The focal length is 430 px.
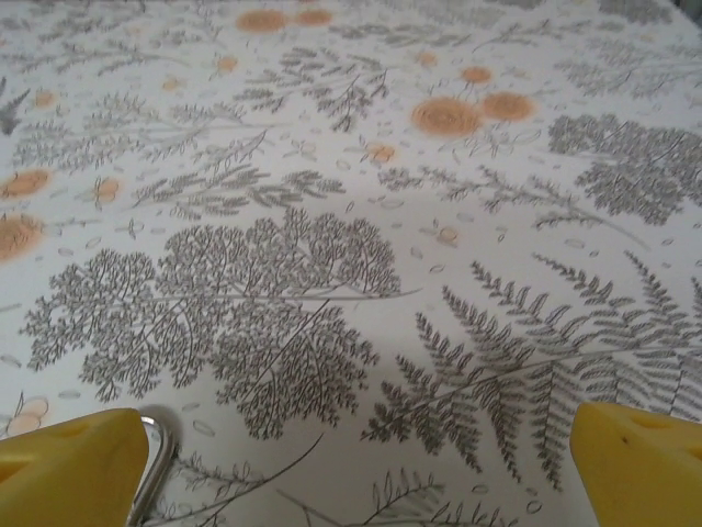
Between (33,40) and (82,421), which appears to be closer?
(82,421)

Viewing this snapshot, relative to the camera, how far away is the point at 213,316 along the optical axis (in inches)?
6.92

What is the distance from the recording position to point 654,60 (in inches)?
11.82

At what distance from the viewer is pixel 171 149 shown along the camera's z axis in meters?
0.24

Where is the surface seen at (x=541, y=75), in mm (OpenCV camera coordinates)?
(127, -128, 289)

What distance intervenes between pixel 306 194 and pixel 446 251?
0.08 metres

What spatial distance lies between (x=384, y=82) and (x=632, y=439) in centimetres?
25.7

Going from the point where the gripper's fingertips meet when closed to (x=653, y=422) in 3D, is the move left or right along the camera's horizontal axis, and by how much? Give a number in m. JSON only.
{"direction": "right", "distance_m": 0.054}

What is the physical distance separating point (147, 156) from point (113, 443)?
0.19 meters

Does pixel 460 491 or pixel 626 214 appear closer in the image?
pixel 460 491

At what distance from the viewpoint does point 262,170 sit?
0.753 ft

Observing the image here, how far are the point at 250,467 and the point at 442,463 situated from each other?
0.06m

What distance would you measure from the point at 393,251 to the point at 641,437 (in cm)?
13.2

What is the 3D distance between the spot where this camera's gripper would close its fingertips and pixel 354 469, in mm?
58

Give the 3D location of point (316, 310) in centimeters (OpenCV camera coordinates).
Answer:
(-1.6, 1.9, 17.8)

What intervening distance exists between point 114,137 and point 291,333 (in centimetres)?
17.0

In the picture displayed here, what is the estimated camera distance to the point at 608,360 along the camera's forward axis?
6.46 inches

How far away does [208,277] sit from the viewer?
0.19m

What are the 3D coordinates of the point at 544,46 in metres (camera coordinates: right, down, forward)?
(0.140, -0.159, 0.312)

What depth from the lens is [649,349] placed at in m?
0.17

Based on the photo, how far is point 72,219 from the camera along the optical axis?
208mm

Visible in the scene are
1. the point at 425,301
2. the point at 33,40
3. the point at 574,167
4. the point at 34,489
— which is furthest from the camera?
the point at 33,40

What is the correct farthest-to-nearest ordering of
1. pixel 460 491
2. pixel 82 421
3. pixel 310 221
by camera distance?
1. pixel 310 221
2. pixel 460 491
3. pixel 82 421

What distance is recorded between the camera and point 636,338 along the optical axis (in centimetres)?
17.0

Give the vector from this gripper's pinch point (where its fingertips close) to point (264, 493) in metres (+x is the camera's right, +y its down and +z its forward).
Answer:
(-0.030, 0.038, 0.043)

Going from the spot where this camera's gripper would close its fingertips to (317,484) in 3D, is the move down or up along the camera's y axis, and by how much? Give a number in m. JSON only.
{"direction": "down", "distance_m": 0.036}

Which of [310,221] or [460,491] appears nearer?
[460,491]
